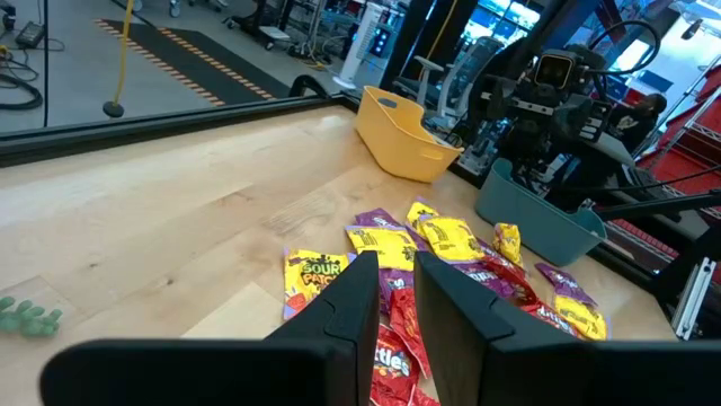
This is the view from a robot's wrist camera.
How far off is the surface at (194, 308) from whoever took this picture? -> Around 260 mm.
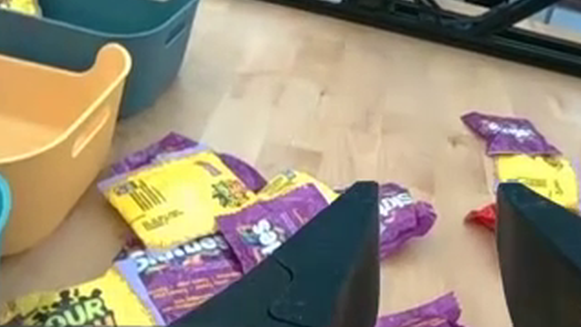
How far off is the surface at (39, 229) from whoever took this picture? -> Around 353 mm.
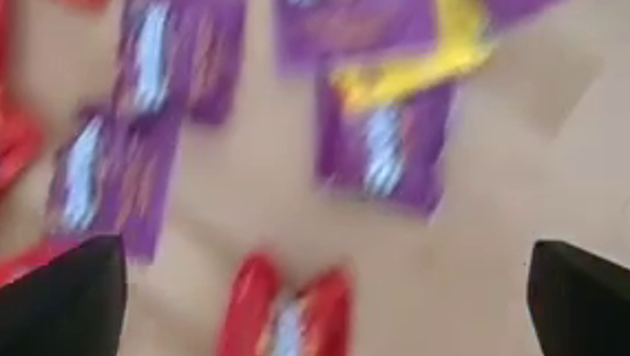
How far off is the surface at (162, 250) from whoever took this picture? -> Around 385 mm.
